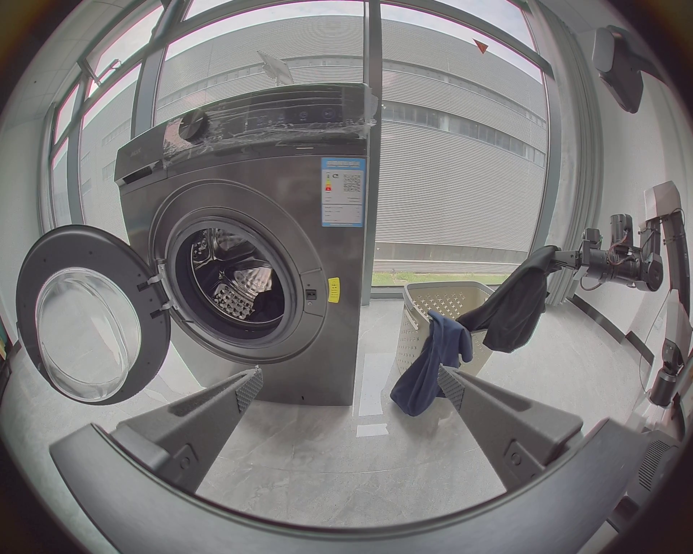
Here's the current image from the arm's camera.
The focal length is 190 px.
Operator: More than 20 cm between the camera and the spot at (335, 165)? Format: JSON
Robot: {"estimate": true}
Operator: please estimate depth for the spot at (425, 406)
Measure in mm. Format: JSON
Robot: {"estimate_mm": 456}
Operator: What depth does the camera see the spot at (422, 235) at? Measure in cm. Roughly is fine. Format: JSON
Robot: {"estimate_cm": 112}
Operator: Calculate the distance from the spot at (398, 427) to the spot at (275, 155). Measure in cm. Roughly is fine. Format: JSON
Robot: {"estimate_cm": 78}
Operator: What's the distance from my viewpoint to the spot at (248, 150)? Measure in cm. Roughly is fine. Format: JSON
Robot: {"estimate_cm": 24}
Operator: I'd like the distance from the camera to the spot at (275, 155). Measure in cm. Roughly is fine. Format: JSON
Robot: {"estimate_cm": 25}
